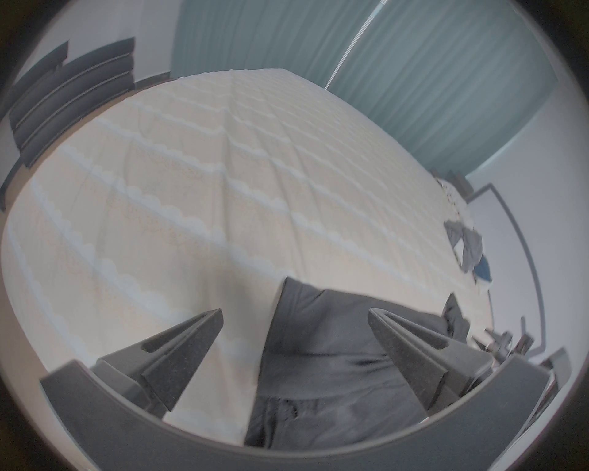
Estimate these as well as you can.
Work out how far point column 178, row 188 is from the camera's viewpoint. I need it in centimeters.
Around 15.0 centimeters
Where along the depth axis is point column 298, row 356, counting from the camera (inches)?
Around 4.7 inches
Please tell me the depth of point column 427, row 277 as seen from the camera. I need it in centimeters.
Around 28.7 centimeters
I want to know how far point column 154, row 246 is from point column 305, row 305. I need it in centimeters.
Around 15.2 centimeters
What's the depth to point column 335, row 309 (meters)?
Around 0.155 meters
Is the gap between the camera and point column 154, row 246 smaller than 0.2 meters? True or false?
True
